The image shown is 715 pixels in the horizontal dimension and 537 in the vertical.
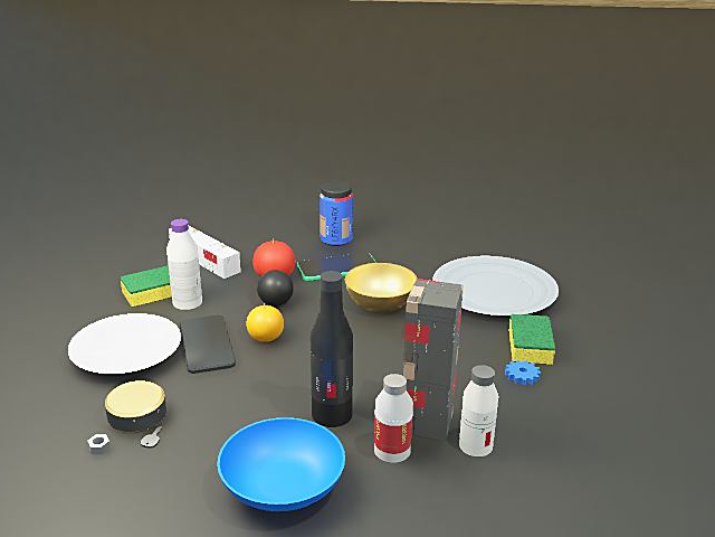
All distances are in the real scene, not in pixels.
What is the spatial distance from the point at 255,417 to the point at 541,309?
557 millimetres

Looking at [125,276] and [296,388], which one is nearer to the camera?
[296,388]

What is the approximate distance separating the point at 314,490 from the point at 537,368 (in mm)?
438

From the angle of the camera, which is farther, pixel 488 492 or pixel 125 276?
pixel 125 276

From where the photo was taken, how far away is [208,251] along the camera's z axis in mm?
1539

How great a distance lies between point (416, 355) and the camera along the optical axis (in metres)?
1.06

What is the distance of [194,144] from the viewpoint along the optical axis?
7.342ft

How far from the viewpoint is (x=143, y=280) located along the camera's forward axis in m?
1.45

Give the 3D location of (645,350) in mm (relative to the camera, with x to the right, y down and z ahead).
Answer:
(479, 137, 1325)

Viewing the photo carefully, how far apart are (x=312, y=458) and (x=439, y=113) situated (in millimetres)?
1673

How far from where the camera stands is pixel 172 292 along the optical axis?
1422 mm

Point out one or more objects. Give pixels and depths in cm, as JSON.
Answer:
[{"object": "box", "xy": [432, 355], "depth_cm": 105.4}, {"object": "bowl", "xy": [280, 463], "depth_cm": 106.2}, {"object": "nut", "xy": [98, 444], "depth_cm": 107.6}]

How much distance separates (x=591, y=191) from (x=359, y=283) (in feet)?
2.54

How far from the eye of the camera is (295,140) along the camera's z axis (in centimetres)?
227.9

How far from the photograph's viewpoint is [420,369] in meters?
1.07

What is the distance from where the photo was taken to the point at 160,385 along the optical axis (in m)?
1.22

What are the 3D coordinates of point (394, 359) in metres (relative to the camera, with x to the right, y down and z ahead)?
(0.061, 0.149, 1.292)

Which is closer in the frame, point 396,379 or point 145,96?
point 396,379
